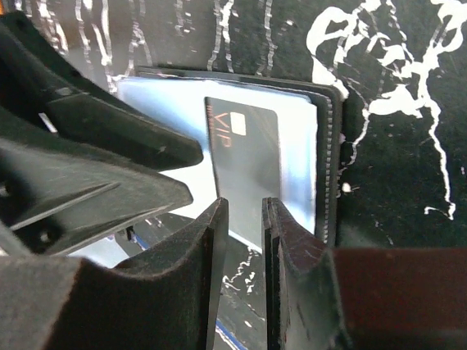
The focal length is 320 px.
(1) Determine how far the end effector tips are from the black VIP credit card seen at (242, 130).
Solution: 3.6 centimetres.
